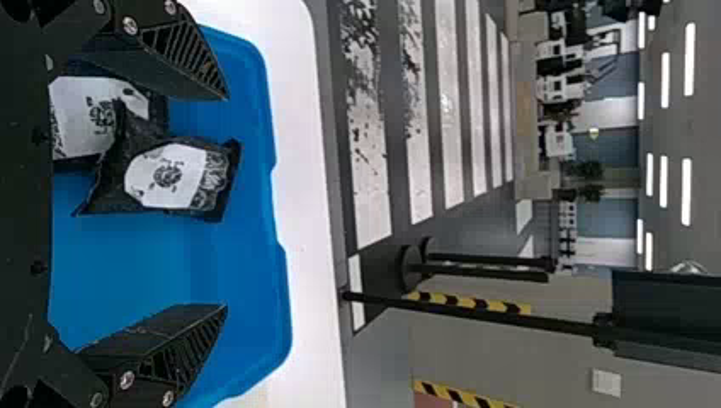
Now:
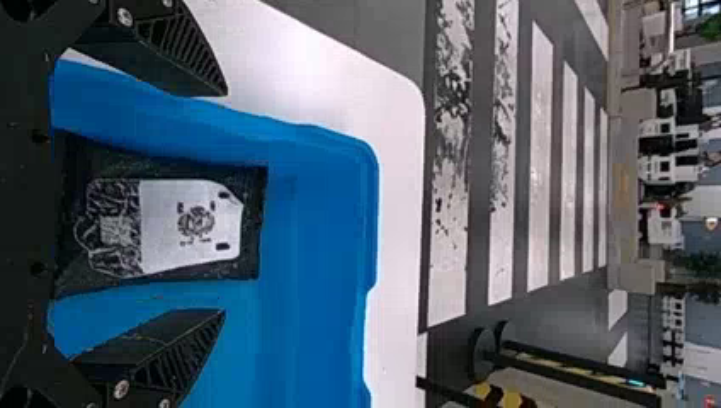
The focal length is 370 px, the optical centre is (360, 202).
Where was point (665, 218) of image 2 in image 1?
[559, 132]
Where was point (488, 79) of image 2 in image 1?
[393, 6]
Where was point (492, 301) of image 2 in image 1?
[415, 220]
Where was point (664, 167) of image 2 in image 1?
[557, 86]
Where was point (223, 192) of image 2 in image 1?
[128, 89]
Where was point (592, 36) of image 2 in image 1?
out of view
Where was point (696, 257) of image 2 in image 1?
[584, 165]
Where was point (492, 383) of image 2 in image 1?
[420, 290]
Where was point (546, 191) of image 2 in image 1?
[457, 116]
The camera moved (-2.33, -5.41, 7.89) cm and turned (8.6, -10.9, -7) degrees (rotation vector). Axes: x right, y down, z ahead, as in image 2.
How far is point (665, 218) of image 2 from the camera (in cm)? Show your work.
Match in image 1: (559, 132)
Lens distortion: small
Without the rotation = (559, 132) rotated by (-8.6, 10.9, 7) degrees = (663, 215)
Disparity in y = 215 - 218 = -3 px, too small to triangulate
Depth by eye ≈ 741.5 cm
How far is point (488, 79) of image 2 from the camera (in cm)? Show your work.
Match in image 1: (393, 6)
Lens distortion: small
Without the rotation = (393, 6) rotated by (-8.6, 10.9, 7) degrees = (482, 76)
Disparity in x = 482 - 488 = -6 px, too small to triangulate
Depth by eye ≈ 241.2 cm
